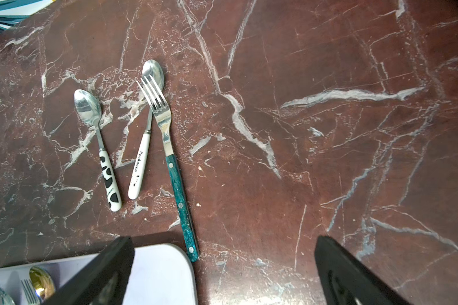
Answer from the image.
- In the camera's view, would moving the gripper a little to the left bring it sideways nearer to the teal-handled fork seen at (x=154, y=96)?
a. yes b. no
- a. yes
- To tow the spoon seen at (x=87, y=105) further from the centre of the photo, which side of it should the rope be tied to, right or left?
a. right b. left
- b. left
